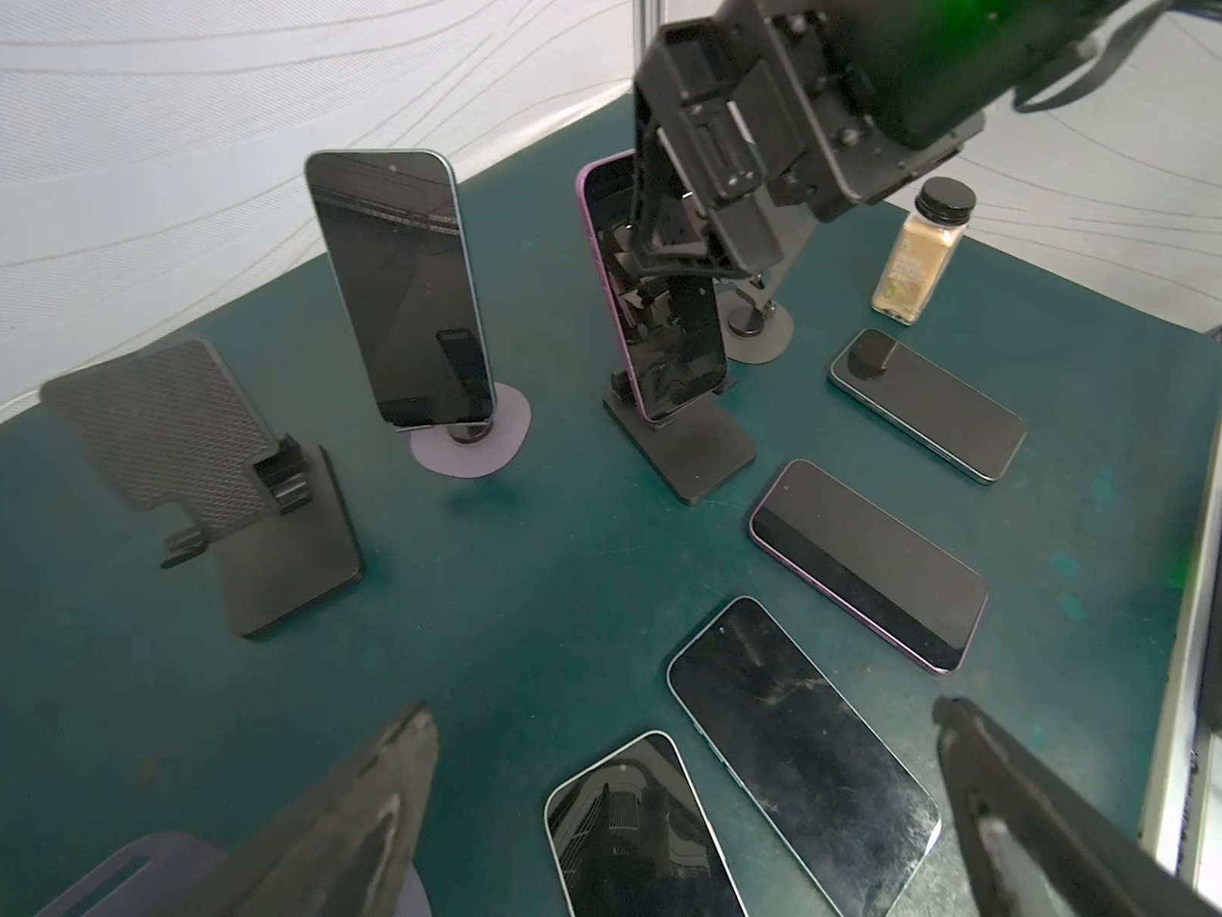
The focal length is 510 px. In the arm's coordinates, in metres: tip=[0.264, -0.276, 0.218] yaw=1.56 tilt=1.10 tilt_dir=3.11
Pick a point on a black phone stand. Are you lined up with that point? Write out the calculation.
Black phone stand: at (696, 447)
Where the gripper would land, going straight down: (663, 807)
Offset right in the picture ≈ 0.021 m
Offset up in the picture ≈ 0.206 m
Picture right, in the arm's axes = (cos(yaw), sin(yaw)) = (cos(1.56), sin(1.56)) = (0.011, 1.000)
Picture up, in the arm's axes = (-sin(yaw), cos(yaw)) = (-1.000, 0.011)
Move = offset right × picture right + offset up × picture up = 0.021 × (0.011, 1.000) + 0.206 × (-1.000, 0.011) = (-0.206, 0.023) m
Target = tip + move = (0.264, -0.276) + (-0.206, 0.023) = (0.058, -0.253) m
Length of the move = √((-0.206)² + 0.023²) = 0.207 m
Lined up (within 0.02 m)? 0.207 ≥ 0.02, so no
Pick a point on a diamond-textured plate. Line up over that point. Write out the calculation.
Diamond-textured plate: at (166, 425)
Where the gripper would land, going straight down: (663, 807)
Offset right in the picture ≈ -0.254 m
Offset up in the picture ≈ 0.146 m
Picture right, in the arm's axes = (cos(yaw), sin(yaw)) = (cos(1.56), sin(1.56)) = (0.011, 1.000)
Picture up, in the arm's axes = (-sin(yaw), cos(yaw)) = (-1.000, 0.011)
Move = offset right × picture right + offset up × picture up = -0.254 × (0.011, 1.000) + 0.146 × (-1.000, 0.011) = (-0.149, -0.252) m
Target = tip + move = (0.264, -0.276) + (-0.149, -0.252) = (0.115, -0.528) m
Length of the move = √((-0.149)² + (-0.252)²) = 0.293 m
Lined up to begin with (within 0.02 m)? 0.293 ≥ 0.02, so no
